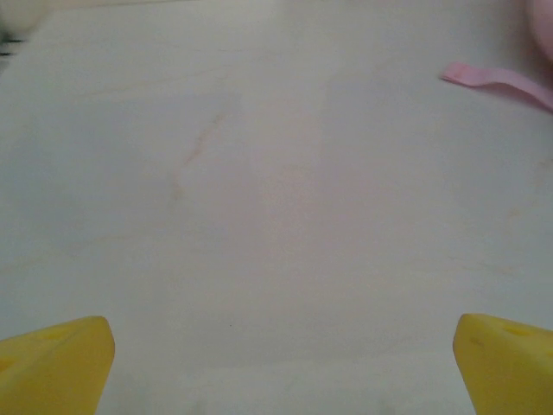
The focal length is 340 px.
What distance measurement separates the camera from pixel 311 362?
13.8cm

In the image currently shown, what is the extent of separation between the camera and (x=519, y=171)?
19.7 cm

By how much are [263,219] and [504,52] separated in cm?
25.6

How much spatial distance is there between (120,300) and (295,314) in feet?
0.270

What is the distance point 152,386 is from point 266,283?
6.3cm

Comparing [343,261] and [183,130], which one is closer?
[343,261]

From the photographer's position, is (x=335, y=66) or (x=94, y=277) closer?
(x=94, y=277)

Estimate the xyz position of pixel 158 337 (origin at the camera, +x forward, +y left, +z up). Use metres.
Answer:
(0.148, 0.052, -0.057)

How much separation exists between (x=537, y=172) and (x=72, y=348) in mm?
238

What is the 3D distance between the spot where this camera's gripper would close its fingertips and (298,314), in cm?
6.0

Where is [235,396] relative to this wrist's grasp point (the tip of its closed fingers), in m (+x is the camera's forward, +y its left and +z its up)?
(0.038, 0.018, -0.039)

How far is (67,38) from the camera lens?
33.7cm

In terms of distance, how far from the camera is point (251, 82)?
27.0cm

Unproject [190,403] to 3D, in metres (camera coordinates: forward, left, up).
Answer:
(0.131, 0.034, -0.076)

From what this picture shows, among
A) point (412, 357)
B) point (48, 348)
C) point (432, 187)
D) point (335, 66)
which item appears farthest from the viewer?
point (335, 66)

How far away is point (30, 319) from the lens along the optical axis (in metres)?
0.156

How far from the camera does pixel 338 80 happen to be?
0.265 metres

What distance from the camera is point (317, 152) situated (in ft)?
0.709

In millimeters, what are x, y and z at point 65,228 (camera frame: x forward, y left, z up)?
(188, 118, -12)

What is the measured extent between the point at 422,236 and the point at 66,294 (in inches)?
7.03

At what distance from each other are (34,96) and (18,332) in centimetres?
20.7

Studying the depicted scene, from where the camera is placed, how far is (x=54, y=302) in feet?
0.526

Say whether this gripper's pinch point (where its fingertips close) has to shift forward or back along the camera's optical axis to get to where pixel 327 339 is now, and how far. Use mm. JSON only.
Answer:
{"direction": "forward", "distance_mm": 50}

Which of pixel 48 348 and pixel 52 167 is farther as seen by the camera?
pixel 52 167

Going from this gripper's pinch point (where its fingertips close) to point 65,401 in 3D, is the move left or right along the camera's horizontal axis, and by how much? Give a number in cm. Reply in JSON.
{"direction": "left", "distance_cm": 4.9}

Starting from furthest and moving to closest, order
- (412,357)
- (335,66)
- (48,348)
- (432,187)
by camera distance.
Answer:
1. (335,66)
2. (432,187)
3. (412,357)
4. (48,348)

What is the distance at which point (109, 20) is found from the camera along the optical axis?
0.357 meters
